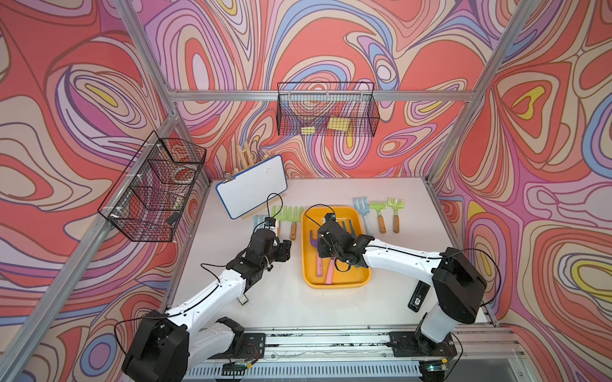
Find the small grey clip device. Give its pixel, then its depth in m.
(242, 299), 0.821 m
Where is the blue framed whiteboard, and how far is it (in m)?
(266, 178), 0.923 m
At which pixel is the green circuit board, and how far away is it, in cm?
(237, 367), 71.6 cm
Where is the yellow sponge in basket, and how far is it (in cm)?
(341, 123), 91.4 cm
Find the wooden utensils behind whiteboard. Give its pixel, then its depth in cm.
(243, 158), 90.7 cm
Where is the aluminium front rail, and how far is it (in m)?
(360, 356), 0.739 m
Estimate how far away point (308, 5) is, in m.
0.732
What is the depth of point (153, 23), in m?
0.742
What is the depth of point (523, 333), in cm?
72.8
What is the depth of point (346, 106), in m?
0.986
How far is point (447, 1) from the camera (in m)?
0.716
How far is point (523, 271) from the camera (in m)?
0.725
